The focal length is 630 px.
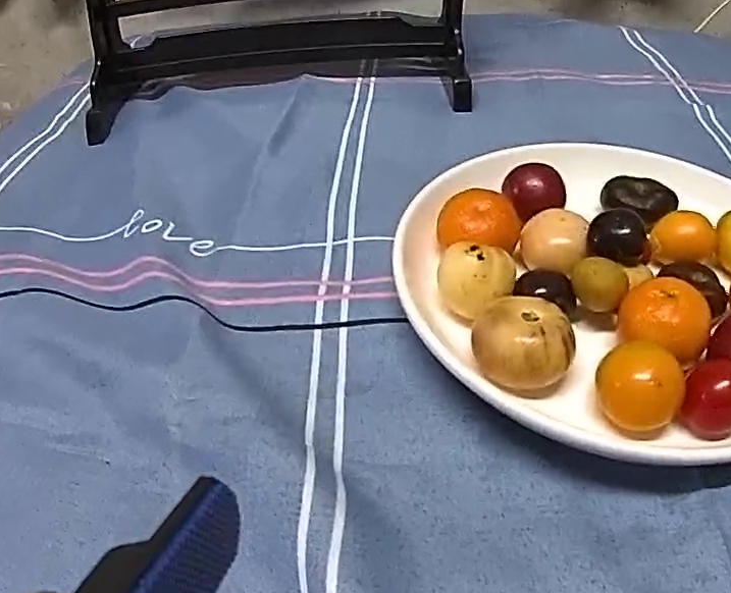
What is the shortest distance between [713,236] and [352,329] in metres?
0.21

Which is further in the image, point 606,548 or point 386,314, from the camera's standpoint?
point 386,314

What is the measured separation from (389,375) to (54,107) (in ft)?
1.63

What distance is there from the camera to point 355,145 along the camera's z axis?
47.5cm

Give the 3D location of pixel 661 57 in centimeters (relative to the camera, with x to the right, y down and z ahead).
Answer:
(30.8, -26.2, 58.4)

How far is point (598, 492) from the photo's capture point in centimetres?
23.6

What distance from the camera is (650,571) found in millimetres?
202

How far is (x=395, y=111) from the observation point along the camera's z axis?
532 millimetres

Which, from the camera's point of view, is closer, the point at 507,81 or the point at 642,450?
the point at 642,450

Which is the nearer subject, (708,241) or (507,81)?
(708,241)

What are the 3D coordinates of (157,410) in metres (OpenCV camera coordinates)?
(-0.097, 0.051, 0.274)

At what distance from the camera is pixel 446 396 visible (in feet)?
0.92

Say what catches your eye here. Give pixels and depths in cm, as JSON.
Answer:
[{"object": "white plate", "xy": [422, 309], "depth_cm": 28.6}]

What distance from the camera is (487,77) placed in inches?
22.51

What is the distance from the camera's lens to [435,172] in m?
0.44

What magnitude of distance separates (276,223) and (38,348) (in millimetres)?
167

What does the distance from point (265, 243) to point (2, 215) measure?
227 mm

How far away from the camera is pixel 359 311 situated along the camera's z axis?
0.33 metres
